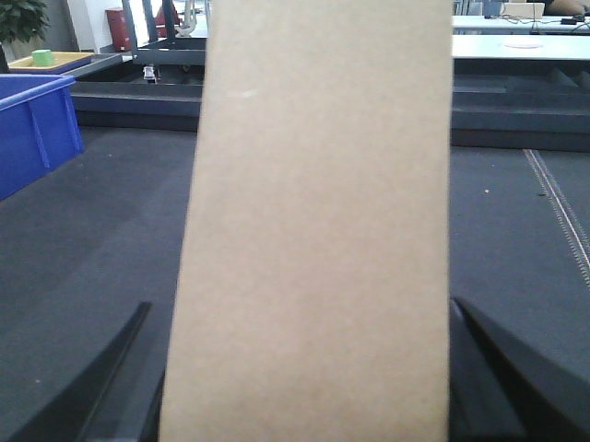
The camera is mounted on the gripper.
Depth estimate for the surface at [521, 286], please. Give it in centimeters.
Roughly 59.4 cm.

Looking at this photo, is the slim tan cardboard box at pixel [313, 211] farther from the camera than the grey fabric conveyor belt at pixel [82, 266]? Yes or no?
no

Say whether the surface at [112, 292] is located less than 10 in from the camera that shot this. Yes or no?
no

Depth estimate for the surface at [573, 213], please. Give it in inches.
29.0 in.

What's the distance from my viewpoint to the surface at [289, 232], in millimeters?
Around 84 mm.

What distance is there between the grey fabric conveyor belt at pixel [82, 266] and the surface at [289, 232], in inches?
26.6 in

